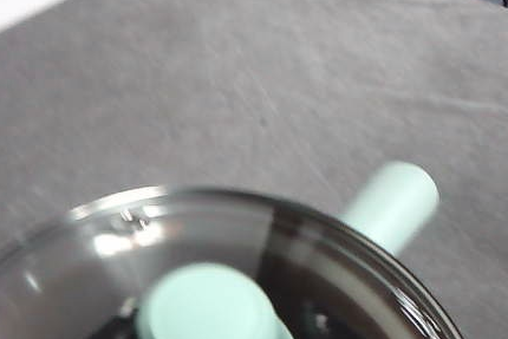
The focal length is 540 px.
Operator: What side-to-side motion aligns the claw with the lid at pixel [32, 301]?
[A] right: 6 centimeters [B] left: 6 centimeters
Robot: B
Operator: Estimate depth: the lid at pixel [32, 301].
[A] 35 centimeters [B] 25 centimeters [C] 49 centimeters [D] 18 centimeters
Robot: D
